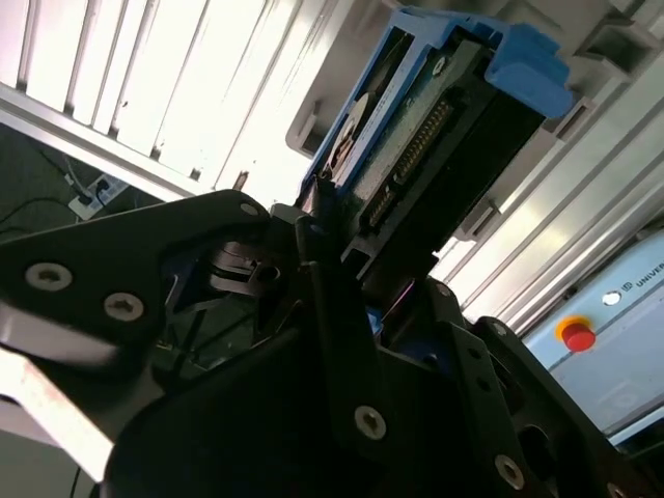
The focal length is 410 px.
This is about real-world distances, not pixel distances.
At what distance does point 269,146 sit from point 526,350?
309 mm

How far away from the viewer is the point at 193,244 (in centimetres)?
9.1

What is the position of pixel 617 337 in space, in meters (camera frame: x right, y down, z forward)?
(0.313, 0.099, 0.443)

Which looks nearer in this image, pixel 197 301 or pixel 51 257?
pixel 51 257

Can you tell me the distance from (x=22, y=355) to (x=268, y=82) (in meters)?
0.325

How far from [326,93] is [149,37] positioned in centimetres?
15.0

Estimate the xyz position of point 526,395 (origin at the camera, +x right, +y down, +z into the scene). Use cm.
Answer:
(4.8, 3.7, 10.1)

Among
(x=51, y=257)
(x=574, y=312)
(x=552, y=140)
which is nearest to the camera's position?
(x=51, y=257)

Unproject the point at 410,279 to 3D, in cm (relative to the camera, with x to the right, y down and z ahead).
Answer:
(2.4, 1.0, 12.1)

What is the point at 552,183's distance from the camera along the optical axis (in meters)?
0.386

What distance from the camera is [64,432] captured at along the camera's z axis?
0.062 meters

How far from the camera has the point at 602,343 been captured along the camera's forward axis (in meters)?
0.449

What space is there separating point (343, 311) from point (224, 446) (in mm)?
36

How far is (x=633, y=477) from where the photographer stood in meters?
0.085

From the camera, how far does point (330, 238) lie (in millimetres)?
119

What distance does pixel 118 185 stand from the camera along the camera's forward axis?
4.188 feet

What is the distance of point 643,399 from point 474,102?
568mm

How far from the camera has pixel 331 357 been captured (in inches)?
2.88

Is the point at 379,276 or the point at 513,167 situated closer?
the point at 379,276

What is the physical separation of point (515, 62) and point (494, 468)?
0.260 feet

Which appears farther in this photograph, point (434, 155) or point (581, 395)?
point (581, 395)

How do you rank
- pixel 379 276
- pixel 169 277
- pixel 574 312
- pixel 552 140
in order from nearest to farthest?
pixel 169 277 < pixel 379 276 < pixel 552 140 < pixel 574 312

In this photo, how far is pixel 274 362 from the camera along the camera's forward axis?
7.6cm
